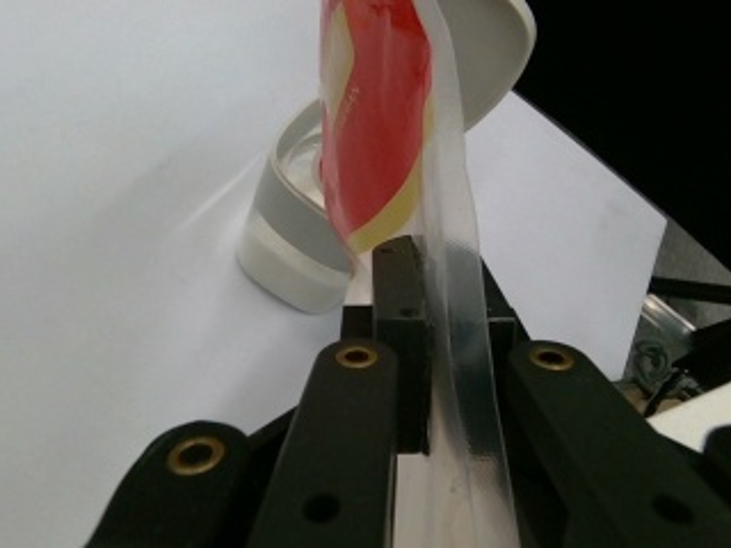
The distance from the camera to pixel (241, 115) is 34.8 cm.
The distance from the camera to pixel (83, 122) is 30.3 cm.
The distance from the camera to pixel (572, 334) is 37.8 cm.
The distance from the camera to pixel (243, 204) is 32.0 cm.
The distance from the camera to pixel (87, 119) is 30.5 cm.
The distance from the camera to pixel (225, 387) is 26.9 cm.
